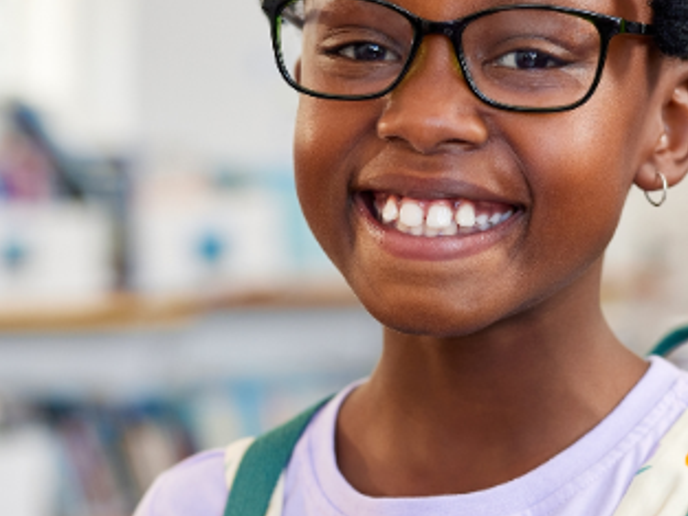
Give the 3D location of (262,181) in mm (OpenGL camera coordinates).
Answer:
(-175, 166, -4016)

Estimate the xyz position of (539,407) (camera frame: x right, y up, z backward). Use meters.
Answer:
(0.10, -0.08, -0.94)

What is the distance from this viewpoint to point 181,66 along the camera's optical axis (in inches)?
165

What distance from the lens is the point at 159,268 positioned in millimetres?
3770

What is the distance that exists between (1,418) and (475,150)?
115 inches

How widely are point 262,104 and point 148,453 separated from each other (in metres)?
0.93

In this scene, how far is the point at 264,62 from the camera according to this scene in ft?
13.9

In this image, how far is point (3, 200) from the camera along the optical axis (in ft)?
11.9

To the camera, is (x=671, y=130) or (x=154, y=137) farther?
(x=154, y=137)

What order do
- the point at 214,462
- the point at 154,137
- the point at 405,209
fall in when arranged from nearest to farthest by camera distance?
the point at 405,209, the point at 214,462, the point at 154,137

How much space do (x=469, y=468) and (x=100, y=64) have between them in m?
3.41

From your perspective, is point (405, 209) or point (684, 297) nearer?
point (405, 209)

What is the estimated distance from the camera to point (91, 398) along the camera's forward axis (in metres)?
3.86

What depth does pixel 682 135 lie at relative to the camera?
965mm

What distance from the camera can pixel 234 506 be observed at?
3.26 ft

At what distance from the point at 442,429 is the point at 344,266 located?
10cm

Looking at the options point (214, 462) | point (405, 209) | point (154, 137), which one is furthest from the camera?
point (154, 137)

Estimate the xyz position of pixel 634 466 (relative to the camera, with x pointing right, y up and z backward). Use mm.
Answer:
(146, -105, -924)

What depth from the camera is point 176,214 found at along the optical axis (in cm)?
377

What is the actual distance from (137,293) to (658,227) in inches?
57.7

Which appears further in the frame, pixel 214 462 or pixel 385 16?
pixel 214 462

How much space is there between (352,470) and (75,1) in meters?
3.39

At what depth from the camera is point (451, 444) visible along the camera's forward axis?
0.95 metres
